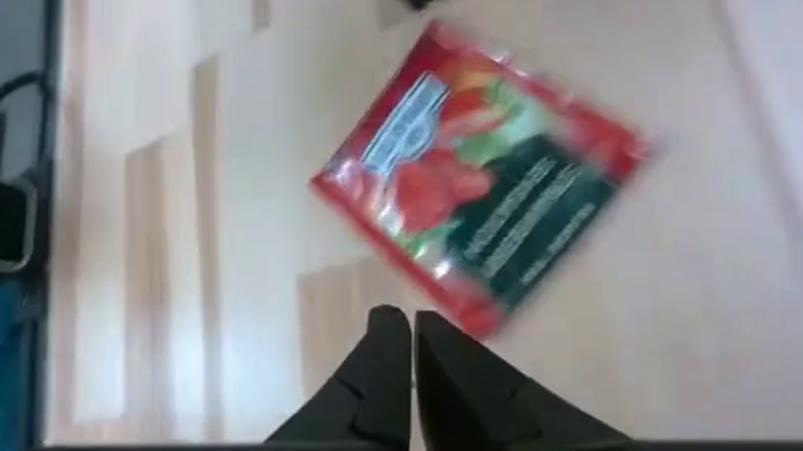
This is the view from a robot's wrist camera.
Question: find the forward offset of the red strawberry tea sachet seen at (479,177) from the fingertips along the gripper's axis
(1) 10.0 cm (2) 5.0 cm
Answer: (2)

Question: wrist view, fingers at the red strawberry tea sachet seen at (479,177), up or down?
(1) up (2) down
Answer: (1)

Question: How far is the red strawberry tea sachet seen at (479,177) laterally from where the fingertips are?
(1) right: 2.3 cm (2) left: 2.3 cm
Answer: (1)

